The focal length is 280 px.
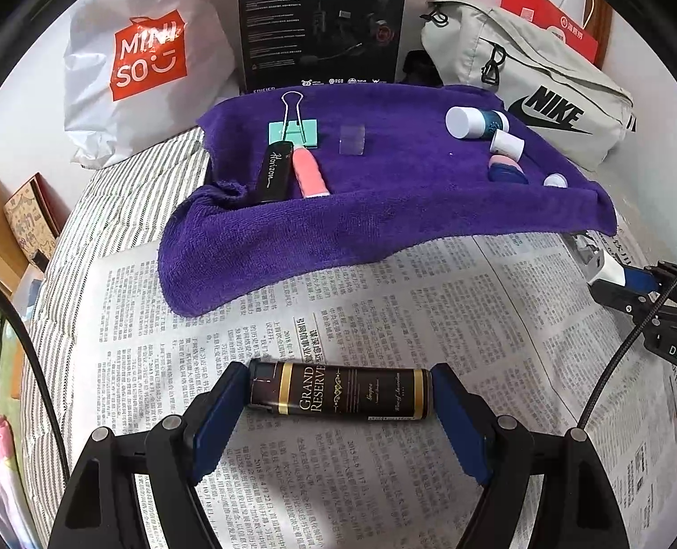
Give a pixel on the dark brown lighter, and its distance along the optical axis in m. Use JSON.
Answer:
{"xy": [339, 392], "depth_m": 0.103}

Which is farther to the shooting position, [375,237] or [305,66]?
[305,66]

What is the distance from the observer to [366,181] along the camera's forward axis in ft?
0.626

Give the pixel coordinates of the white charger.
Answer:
(605, 267)

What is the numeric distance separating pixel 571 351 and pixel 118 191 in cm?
40.2

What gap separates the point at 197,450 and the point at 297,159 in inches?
7.32

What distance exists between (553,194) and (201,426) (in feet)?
0.807

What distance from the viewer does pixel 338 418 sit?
0.101 m

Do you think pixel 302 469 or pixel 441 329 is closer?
pixel 302 469

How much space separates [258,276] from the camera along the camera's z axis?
14.3 cm

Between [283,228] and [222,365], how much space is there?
7.2cm

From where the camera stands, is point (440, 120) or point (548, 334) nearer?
point (548, 334)

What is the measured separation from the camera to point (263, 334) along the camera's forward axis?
0.419 feet

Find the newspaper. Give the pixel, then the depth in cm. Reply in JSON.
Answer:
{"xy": [388, 296], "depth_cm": 14.1}

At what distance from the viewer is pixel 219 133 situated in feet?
0.607

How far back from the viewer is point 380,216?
0.445ft

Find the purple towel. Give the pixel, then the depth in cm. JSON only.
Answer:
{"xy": [388, 206], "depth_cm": 13.3}

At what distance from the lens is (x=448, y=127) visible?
0.825ft

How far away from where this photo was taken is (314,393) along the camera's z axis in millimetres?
103

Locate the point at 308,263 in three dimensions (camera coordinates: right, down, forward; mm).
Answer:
(-16, -6, 147)

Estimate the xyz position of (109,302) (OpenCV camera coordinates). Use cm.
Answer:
(-14.7, 1.5, 13.1)
